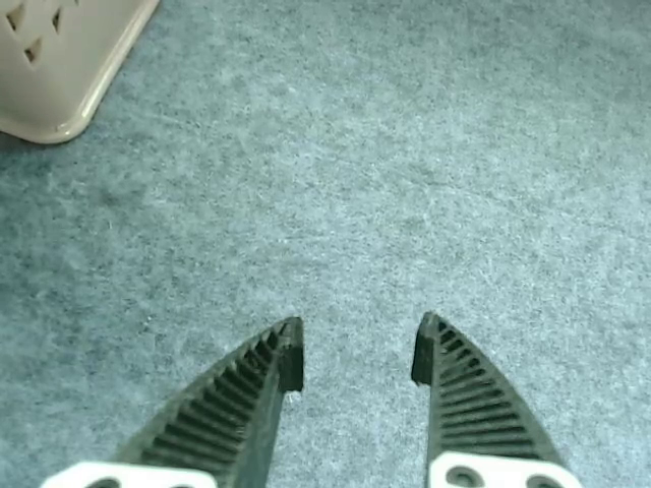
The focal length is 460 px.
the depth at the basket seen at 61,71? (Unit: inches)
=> 7.4 inches.
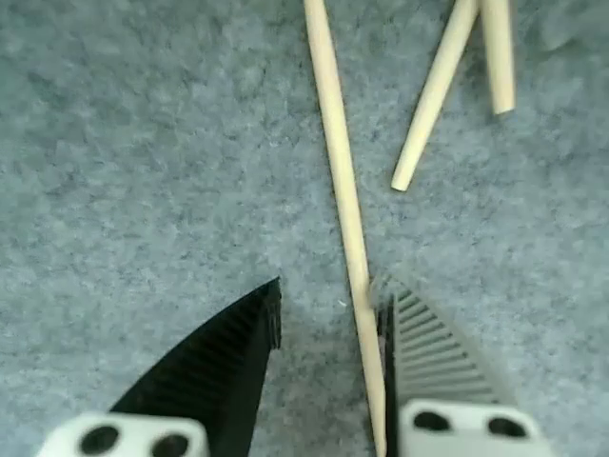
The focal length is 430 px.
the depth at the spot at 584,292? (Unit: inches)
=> 5.0 inches.
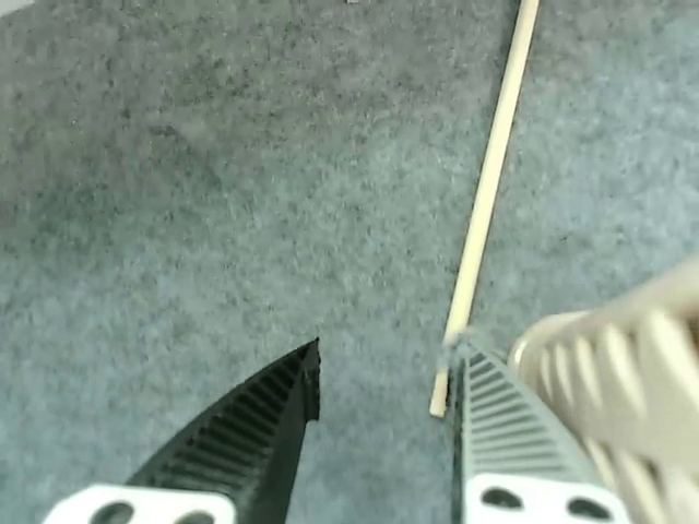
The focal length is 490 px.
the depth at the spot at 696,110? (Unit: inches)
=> 5.6 inches.
